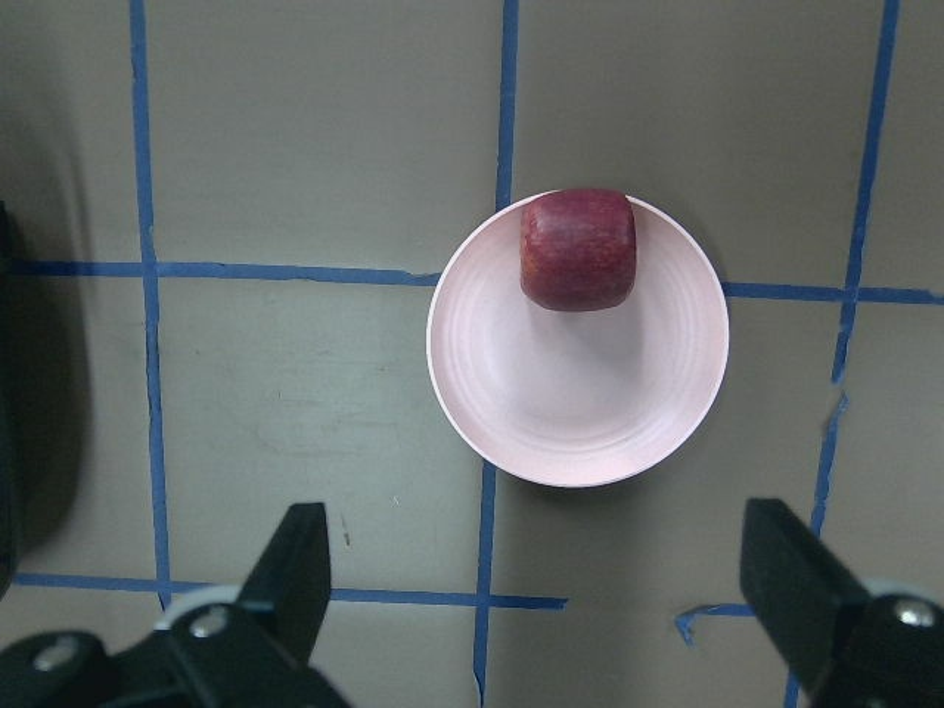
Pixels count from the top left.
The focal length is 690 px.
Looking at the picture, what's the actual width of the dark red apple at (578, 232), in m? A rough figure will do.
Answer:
0.06 m
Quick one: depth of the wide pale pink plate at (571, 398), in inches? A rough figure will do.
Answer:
19 in
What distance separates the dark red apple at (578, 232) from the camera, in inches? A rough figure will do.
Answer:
15 in
